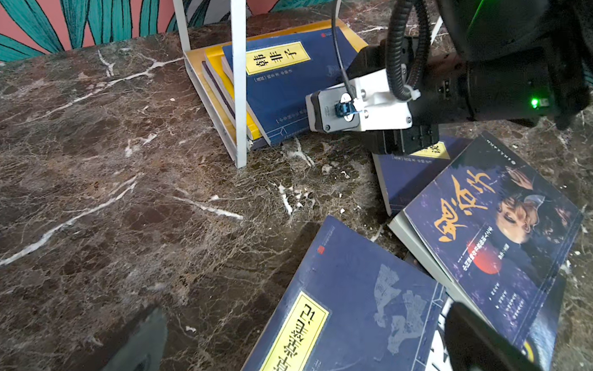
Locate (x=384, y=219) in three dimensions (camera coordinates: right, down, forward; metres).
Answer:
(0.105, 0.036, 0.345)

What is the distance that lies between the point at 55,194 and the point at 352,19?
0.586 metres

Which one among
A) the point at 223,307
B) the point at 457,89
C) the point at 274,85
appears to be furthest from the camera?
the point at 274,85

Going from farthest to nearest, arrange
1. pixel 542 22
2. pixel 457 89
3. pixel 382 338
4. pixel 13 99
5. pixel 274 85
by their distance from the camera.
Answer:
pixel 13 99 > pixel 274 85 > pixel 382 338 > pixel 457 89 > pixel 542 22

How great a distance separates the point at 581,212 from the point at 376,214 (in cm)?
28.8

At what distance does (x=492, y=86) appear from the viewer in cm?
18.8

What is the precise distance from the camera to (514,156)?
1.199 feet

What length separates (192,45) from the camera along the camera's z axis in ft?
1.588

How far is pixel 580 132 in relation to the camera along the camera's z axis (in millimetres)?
467

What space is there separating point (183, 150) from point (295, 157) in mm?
145

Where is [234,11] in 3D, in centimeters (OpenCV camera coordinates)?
(-4.6, -12.2, 20.2)

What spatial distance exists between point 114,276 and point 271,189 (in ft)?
0.573

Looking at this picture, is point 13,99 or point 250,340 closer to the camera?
point 250,340

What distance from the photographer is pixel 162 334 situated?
3.92 inches

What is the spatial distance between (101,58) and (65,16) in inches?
2.86

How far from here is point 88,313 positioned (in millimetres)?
268

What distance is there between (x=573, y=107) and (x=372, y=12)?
548 millimetres

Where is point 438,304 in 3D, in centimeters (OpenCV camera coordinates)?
(13.1, 10.1, 27.1)

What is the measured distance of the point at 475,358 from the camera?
83 millimetres

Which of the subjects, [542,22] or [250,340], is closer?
[542,22]

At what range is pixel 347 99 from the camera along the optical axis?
226mm

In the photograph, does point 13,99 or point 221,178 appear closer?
point 221,178

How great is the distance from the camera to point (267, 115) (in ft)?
1.033
